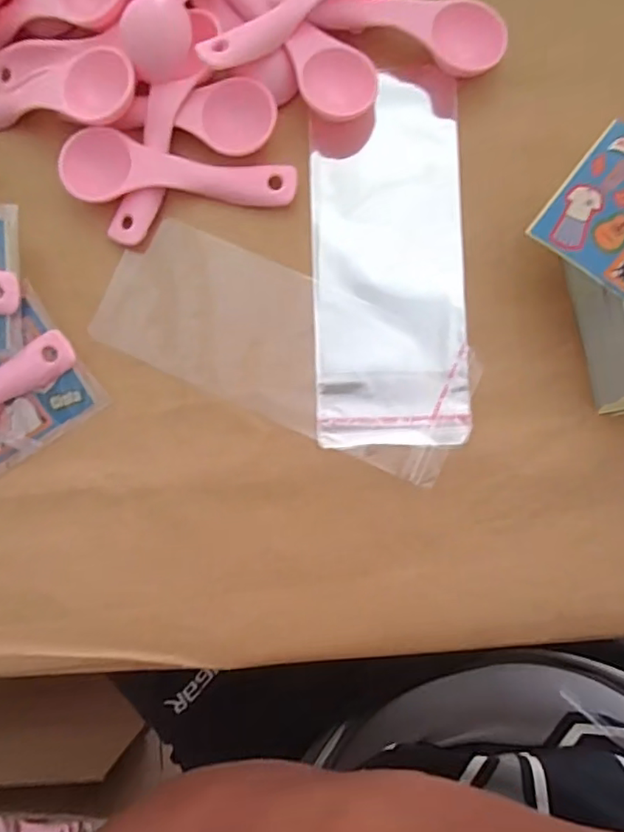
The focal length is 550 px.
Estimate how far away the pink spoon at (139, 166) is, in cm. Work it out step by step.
Edges: (58, 163), (296, 171)
True size across the view: about 11.4 cm
Size in pixels = sqrt((296 - 58)^2 + (171 - 163)^2) = 238 px
Depth = focal length * true size / size in pixels = 550 * 11.4 / 238 = 26.3 cm
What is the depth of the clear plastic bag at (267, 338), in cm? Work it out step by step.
Edges: (116, 268), (472, 428)
True size across the view: about 18.3 cm
Size in pixels = sqrt((472 - 116)^2 + (428 - 268)^2) = 390 px
Depth = focal length * true size / size in pixels = 550 * 18.3 / 390 = 25.8 cm
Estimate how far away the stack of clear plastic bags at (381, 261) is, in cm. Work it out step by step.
Edges: (383, 73), (395, 444)
True size across the view: about 17.9 cm
Size in pixels = sqrt((395 - 383)^2 + (444 - 73)^2) = 371 px
Depth = focal length * true size / size in pixels = 550 * 17.9 / 371 = 26.5 cm
